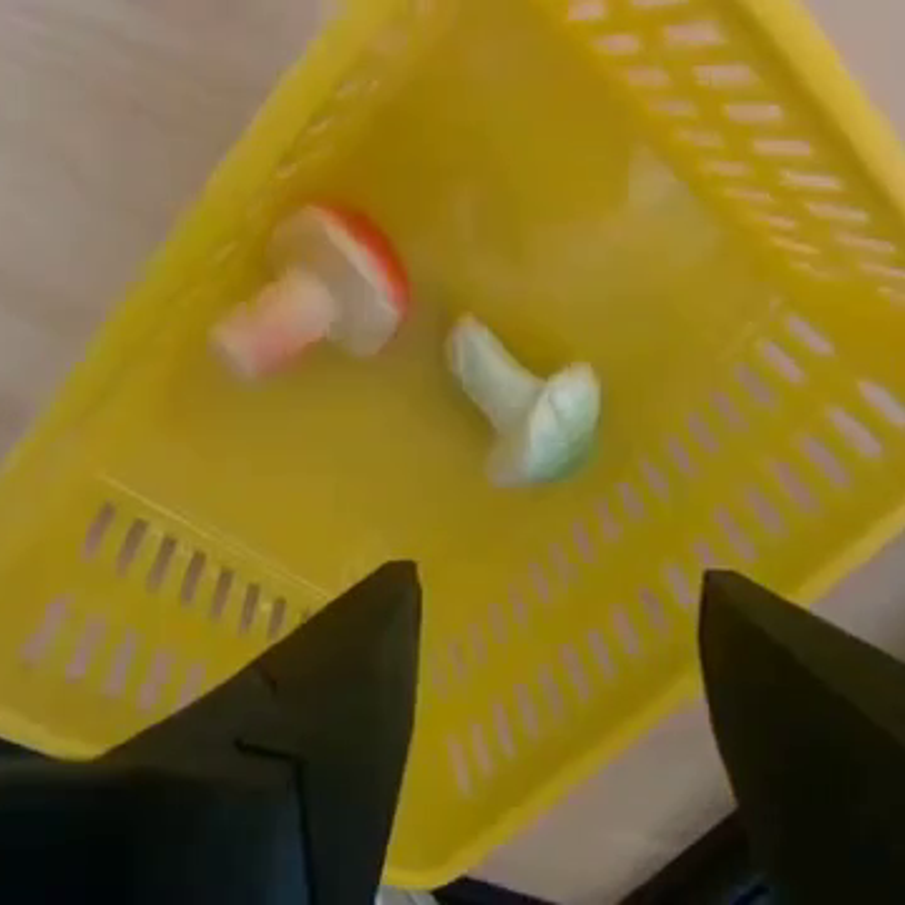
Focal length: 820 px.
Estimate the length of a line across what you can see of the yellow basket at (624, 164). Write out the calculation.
Physical span ~ 15.1 cm
Opposite edges: (23, 743), (851, 89)
Span in pixels = sqrt((851 - 23)**2 + (743 - 89)**2) = 1055 px
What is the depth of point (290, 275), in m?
0.141
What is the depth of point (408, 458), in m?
0.174
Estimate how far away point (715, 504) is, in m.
0.159
